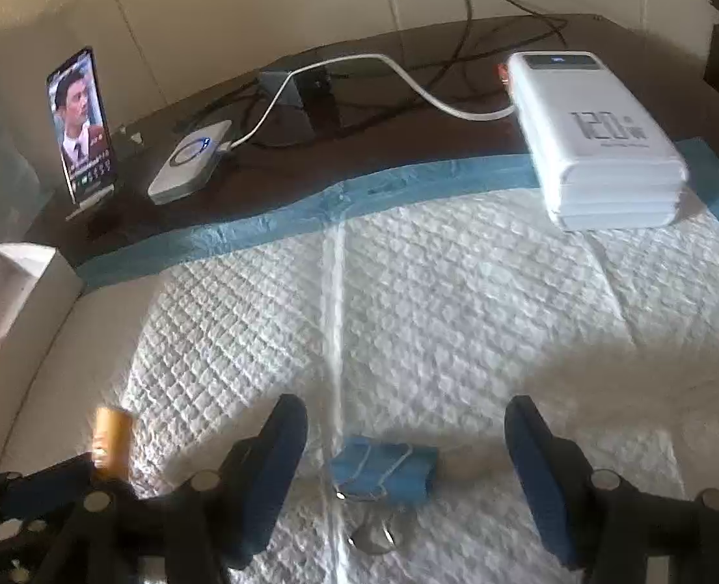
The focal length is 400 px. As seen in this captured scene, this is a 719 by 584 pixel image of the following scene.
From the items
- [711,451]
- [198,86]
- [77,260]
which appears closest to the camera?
[711,451]

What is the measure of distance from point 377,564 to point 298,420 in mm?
57

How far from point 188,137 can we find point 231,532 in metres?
0.368

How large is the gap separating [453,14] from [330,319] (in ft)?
1.655

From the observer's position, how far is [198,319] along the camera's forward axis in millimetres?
205

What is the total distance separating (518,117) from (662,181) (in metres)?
0.126

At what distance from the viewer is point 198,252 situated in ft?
0.789

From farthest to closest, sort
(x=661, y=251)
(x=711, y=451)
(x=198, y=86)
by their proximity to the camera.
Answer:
(x=198, y=86)
(x=661, y=251)
(x=711, y=451)

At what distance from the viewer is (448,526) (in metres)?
0.112

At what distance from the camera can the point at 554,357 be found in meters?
0.138

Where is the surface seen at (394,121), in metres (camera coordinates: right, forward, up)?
(0.024, 0.281, 0.128)

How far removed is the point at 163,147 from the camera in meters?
0.394

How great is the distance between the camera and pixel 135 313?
0.740ft

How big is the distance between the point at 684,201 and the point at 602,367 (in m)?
0.117

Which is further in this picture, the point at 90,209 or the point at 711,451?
the point at 90,209

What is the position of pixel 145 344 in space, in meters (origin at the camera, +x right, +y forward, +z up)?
(-0.123, 0.204, -0.029)

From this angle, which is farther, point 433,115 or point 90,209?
point 90,209

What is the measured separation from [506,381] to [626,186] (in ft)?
0.338

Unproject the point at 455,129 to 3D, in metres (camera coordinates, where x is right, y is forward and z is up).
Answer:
(0.064, 0.254, 0.112)

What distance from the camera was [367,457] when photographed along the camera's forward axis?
0.128 m

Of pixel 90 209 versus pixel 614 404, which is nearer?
pixel 614 404

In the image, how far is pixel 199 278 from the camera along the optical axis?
0.742 ft

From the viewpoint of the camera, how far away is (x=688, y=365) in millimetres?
114
